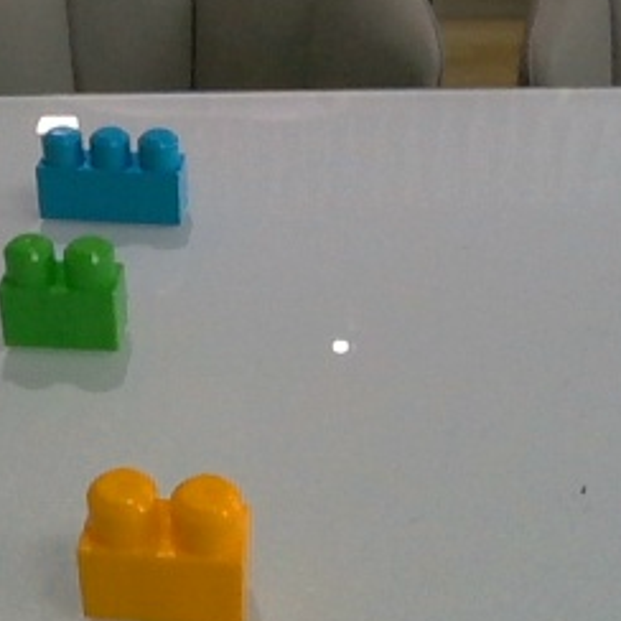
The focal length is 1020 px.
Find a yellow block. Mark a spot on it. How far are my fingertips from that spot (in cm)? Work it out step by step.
Where the fingertips would meet: at (290, 458), depth ≈ 10.2 cm
Yellow block: at (166, 551), depth ≈ 37.7 cm
Ahead = object depth - fingertip depth = 37.7 - 10.2 = 27.5 cm
Right of the fingertips ≈ -2.2 cm
Down from the fingertips ≈ 9.2 cm
Distance = sqrt(ahead^2 + right^2 + down^2) = sqrt(27.5^2 + (-2.2)^2 + 9.2^2) = 29.1 cm
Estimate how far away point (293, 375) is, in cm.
53.7
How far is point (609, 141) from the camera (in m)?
0.798
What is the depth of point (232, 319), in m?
0.583
